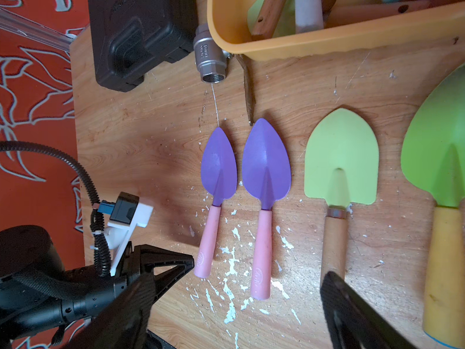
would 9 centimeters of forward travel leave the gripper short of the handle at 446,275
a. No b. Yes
a
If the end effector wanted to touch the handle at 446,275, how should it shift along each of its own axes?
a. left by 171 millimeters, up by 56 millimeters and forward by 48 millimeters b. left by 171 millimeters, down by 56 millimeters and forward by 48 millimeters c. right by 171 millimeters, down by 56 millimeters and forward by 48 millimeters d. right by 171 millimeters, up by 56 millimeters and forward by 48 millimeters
c
